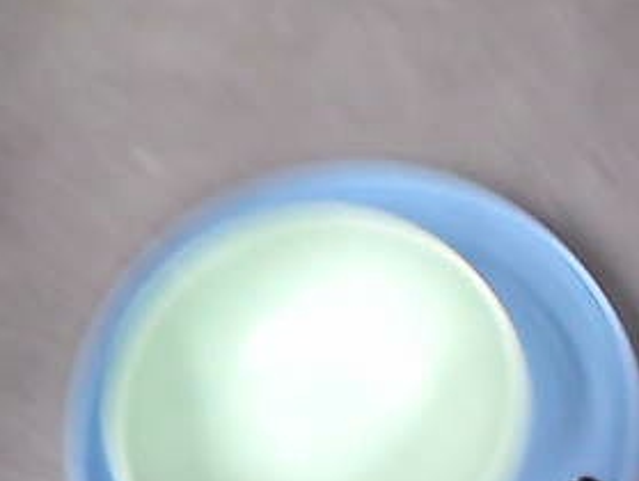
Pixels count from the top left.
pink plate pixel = No pink plate visible.
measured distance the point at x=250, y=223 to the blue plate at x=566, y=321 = 12.1 centimetres.
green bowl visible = Yes.
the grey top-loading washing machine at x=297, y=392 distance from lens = Not visible.
